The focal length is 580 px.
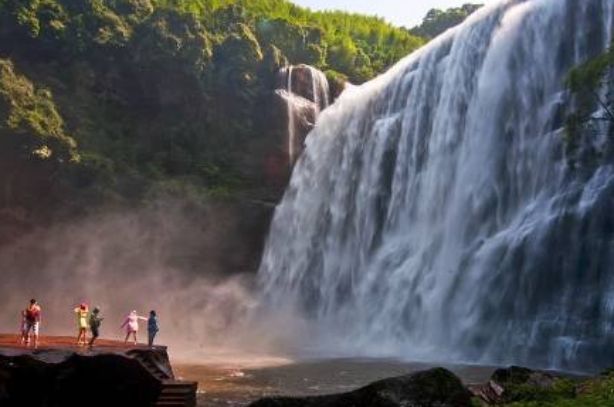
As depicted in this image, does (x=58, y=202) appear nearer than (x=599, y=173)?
No

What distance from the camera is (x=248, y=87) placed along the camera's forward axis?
40.8m

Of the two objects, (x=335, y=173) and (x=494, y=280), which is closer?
(x=494, y=280)

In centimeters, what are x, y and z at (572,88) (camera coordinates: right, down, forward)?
(759, -328, 1639)

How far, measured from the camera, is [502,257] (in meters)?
19.7

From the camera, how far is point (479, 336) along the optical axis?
19153mm

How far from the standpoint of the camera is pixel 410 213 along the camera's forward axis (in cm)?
2683

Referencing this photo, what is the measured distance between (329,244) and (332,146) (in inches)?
272

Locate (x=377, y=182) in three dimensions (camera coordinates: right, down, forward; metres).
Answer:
(3.72, -1.10, 30.24)

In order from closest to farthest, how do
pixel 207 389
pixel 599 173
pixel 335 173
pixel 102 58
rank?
pixel 207 389
pixel 599 173
pixel 335 173
pixel 102 58

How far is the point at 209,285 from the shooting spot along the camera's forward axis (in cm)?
3678

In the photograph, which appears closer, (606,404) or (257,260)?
(606,404)

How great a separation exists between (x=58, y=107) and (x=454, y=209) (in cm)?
2626

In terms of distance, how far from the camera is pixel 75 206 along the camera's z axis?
36028mm

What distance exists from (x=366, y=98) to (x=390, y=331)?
16231 millimetres

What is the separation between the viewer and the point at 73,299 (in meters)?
35.8

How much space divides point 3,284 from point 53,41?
15687 millimetres

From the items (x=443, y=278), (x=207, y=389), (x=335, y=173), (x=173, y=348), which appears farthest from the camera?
(x=335, y=173)

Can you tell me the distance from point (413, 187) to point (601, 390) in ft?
70.7

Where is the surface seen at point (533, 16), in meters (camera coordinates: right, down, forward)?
(9.53, -7.84, 24.30)

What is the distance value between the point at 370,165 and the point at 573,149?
49.4ft

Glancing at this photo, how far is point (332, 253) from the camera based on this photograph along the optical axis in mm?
31135

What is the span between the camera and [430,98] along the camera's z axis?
2873 centimetres
